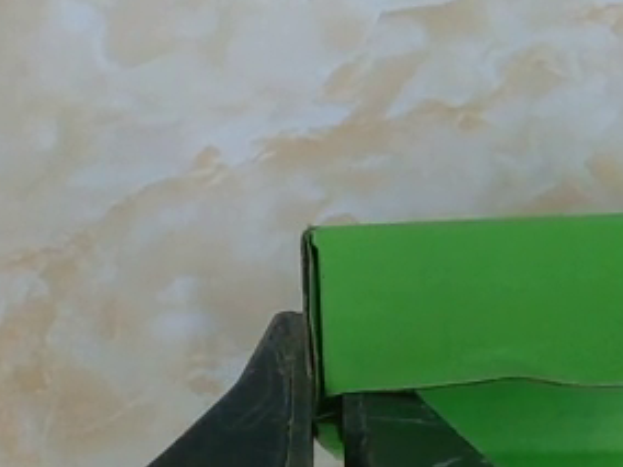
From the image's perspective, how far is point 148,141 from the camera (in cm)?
20.9

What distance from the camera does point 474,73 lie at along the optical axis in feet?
0.674

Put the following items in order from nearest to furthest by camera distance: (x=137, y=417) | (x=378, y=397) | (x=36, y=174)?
(x=378, y=397), (x=137, y=417), (x=36, y=174)

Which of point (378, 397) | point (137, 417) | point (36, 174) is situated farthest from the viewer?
point (36, 174)

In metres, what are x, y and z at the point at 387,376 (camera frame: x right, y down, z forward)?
(0.009, 0.017, 0.105)

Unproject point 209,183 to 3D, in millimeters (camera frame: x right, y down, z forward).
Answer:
(-24, -12, 204)

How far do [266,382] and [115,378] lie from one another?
9.2cm

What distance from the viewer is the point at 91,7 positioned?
8.75 inches

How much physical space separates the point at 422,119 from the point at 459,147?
0.011 m

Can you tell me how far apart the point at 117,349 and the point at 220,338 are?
0.93 inches

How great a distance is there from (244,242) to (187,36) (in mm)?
57

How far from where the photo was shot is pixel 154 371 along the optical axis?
19.2 cm

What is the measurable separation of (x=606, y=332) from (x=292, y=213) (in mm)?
105

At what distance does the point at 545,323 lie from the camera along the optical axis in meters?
0.106

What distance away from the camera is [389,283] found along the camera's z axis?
110 millimetres

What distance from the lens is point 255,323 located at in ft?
0.634

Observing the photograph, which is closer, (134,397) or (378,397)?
(378,397)

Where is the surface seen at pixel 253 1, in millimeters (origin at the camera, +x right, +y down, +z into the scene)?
(-15, -59, 218)

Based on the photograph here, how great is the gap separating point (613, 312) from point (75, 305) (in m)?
0.131

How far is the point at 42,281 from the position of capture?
0.661ft

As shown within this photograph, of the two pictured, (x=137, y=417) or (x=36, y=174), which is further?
(x=36, y=174)

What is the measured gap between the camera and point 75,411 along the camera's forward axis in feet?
0.629
